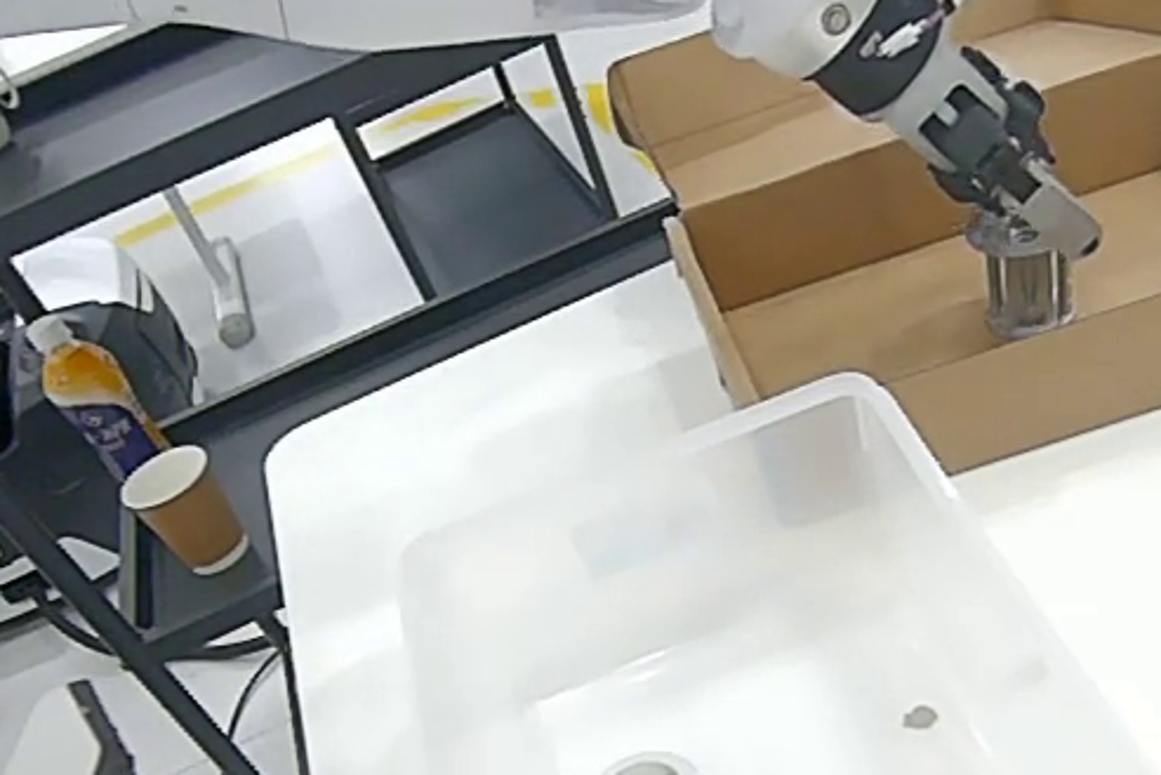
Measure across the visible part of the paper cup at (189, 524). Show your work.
True size ≈ 11.9 cm
Opposite edges: (156, 457), (213, 571)
Apparent size = √((213 − 156)² + (571 − 457)²) = 127 px
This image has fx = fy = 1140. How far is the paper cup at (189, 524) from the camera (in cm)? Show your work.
Depth = focal length × true size / apparent size = 1140 × 11.9 / 127 = 106.8 cm
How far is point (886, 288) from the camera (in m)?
0.644
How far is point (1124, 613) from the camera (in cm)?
43.3
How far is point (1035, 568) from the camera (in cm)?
45.9
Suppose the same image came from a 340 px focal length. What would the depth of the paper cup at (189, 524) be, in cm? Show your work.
Depth = focal length × true size / apparent size = 340 × 11.9 / 127 = 31.9 cm
